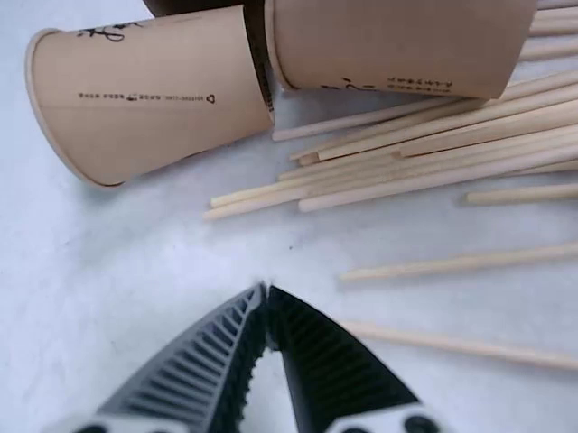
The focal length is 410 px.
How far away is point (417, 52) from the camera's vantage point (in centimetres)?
14.5

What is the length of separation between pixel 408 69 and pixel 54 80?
0.130 meters

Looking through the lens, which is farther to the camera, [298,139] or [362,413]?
[298,139]

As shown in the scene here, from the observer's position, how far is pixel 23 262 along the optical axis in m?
0.222

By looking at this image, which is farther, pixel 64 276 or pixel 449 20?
pixel 64 276

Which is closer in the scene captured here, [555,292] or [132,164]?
[555,292]

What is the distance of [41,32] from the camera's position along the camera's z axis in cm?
15.8

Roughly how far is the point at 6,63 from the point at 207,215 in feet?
0.728

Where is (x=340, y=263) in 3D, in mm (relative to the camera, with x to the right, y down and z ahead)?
(21, 19, 169)

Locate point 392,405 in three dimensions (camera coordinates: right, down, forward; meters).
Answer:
(0.021, 0.038, 0.083)

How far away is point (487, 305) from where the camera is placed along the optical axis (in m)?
0.148

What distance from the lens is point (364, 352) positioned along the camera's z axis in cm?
9.9

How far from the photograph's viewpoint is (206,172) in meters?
0.204

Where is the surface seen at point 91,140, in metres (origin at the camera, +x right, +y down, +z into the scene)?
(-0.077, -0.030, 0.159)

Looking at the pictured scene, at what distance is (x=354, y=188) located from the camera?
0.573 feet

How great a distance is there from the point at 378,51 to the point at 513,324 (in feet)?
0.354

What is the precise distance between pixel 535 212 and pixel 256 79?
0.116m

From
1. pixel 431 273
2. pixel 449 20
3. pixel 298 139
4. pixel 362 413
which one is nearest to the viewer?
pixel 362 413

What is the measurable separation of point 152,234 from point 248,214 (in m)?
0.052

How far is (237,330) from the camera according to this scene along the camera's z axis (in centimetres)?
11.0

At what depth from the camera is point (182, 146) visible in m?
0.172

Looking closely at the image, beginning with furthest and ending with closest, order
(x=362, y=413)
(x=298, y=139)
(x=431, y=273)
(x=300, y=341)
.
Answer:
1. (x=298, y=139)
2. (x=431, y=273)
3. (x=300, y=341)
4. (x=362, y=413)

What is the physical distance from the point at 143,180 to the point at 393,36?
0.141 m
